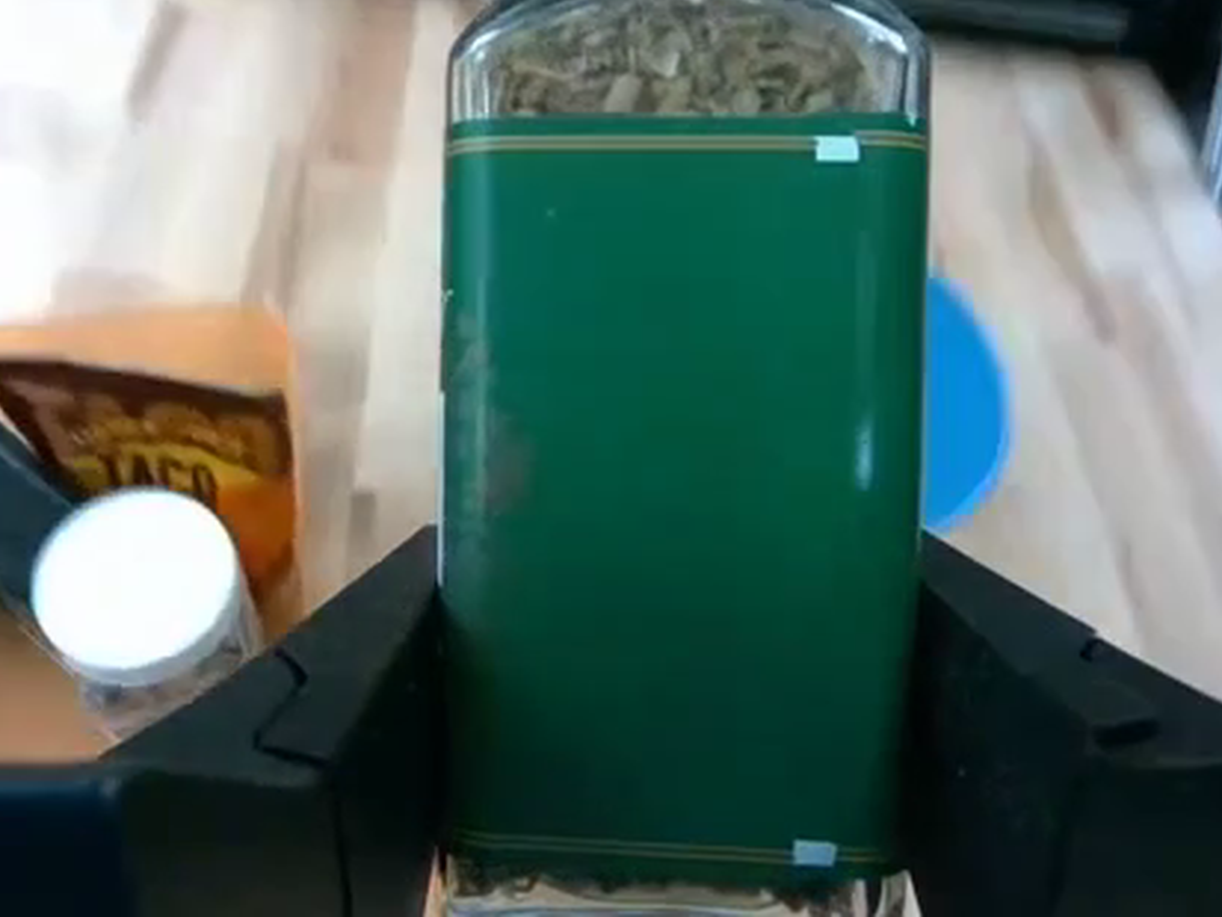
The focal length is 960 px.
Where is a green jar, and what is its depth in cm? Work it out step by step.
Position in the image: (687, 205)
Edges: (445, 383), (921, 383)
Size in pixels = 921 - 445 = 476 px
Real size ~ 4.0 cm
Distance from the camera = focal length * real size / size in pixels = 960 * 4.0 / 476 = 8.1 cm
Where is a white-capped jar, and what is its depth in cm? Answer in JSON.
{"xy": [143, 601], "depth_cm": 22.3}
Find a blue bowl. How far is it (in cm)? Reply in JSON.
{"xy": [966, 388], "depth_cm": 35.3}
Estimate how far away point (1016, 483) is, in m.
0.41
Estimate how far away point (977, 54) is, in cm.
58.3
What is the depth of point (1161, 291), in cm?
48.9
